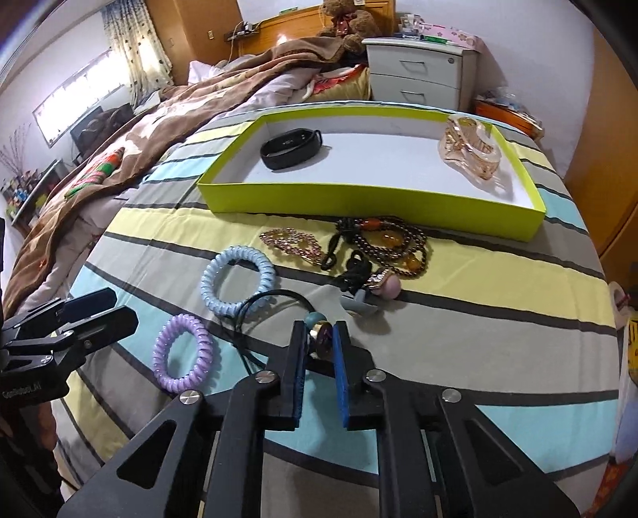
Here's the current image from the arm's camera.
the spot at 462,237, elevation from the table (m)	0.000
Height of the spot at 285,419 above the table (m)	0.053
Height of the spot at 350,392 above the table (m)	0.045
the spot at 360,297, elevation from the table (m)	0.016
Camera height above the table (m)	0.129
